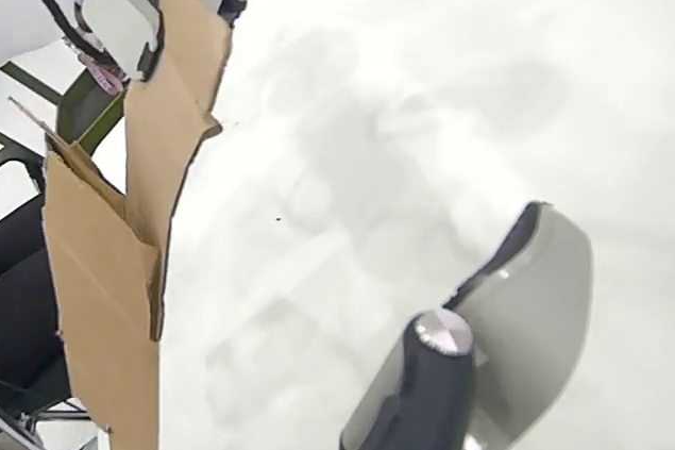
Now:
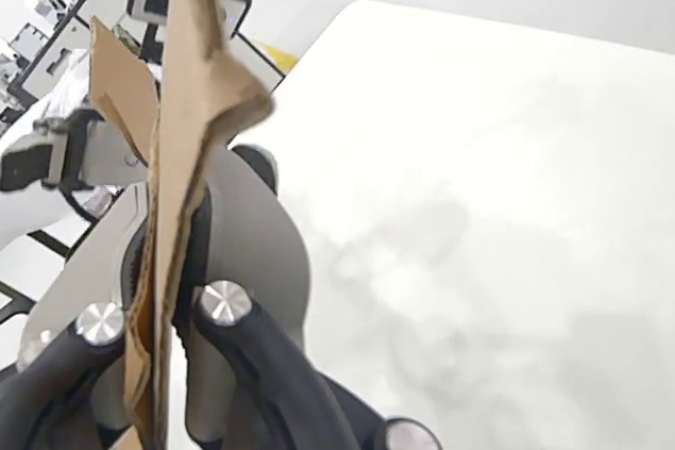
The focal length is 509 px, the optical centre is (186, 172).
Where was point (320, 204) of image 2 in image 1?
[352, 43]
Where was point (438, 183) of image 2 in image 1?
[502, 19]
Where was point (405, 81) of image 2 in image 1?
out of view
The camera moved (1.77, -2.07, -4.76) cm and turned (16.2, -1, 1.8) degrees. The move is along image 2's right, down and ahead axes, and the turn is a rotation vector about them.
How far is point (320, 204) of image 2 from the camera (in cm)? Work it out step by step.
Same point in image 1: (352, 43)
Lens distortion: small
Corrected for the turn = (352, 43) rotated by (-16.2, 1, -1.8) degrees = (355, 184)
Shift in x = 355 - 320 = 35 px
Pixels from centre = 355 - 186 = 169 px
Depth = (focal length * move right - pixels from centre * move ahead) / shift = (509 * 1.77 - 169 * (-4.76)) / 35 = (900.93 - (-804.44)) / 35 = 1705.37 / 35 = 48.7 cm
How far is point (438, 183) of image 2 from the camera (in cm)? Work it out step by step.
Same point in image 1: (502, 19)
Lens distortion: too large to triangulate
Estimated depth ~ 37.9 cm
